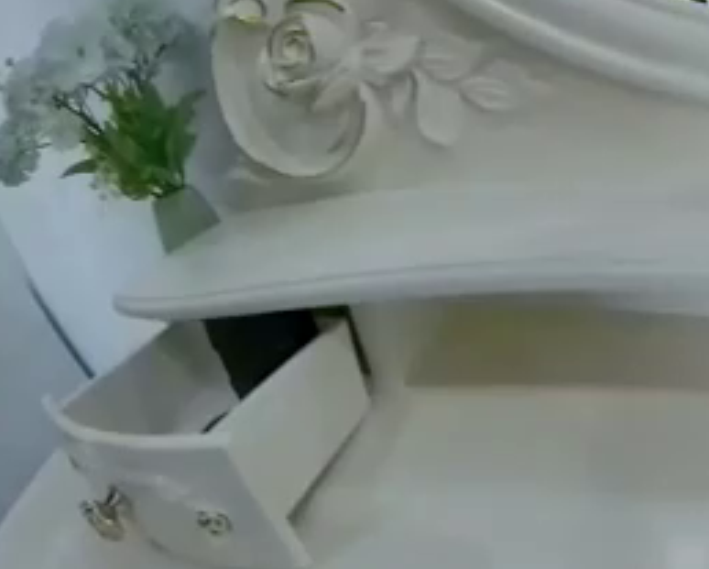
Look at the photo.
Question: When you look at this picture and think about how far things are from the camera, which would you say is nearer, the point at 452,254 or the small white drawer @ 232,465?
Answer: The small white drawer @ 232,465 is closest.

Question: Along the viewing direction, how far away is the point at 262,182? (Unit: millimeters)
Answer: 334 mm or so.

Question: Which one is closer to the lens, the point at 413,50 or the point at 652,490, in this image?
Answer: The nearer one is the point at 652,490.

Question: Would the point at 410,482 be farther from the viewpoint than the point at 147,438?
Answer: yes

Question: what depth is the point at 638,482 at
(Unit: millimeters)
Answer: The camera is 132 mm from the point at 638,482.

